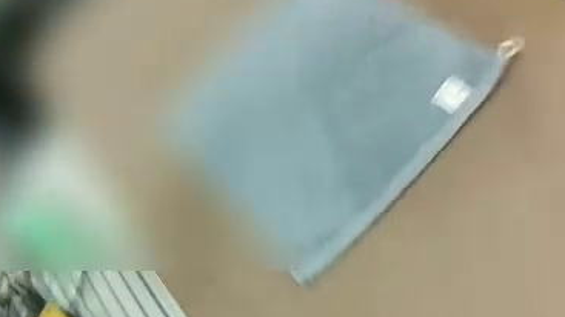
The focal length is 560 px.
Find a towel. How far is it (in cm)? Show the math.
Location: (339, 113)
Endpoints: (232, 206), (415, 13)
Span in pixels = √((415 − 232)² + (206 − 13)²) = 266 px
True span ≈ 33.3 cm
Depth = focal length × true span / span in pixels = 560 × 33.3 / 266 = 70.1 cm
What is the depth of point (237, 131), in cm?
72.1
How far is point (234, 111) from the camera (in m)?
0.737
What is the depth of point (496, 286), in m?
0.509
